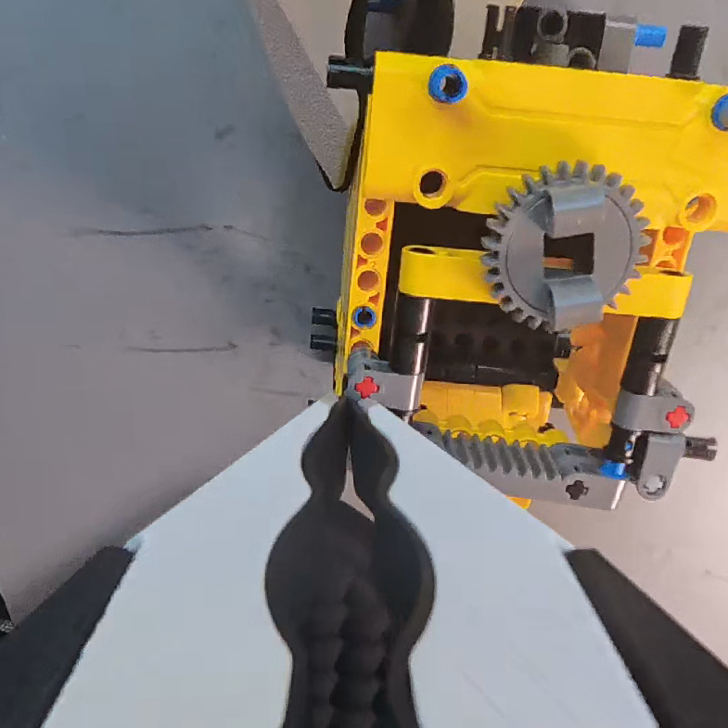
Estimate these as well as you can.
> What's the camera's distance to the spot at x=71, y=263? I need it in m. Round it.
0.24 metres, roughly.
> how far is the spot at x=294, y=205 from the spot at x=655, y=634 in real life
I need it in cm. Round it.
Roughly 18 centimetres.
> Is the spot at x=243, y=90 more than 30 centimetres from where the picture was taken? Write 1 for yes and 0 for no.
0
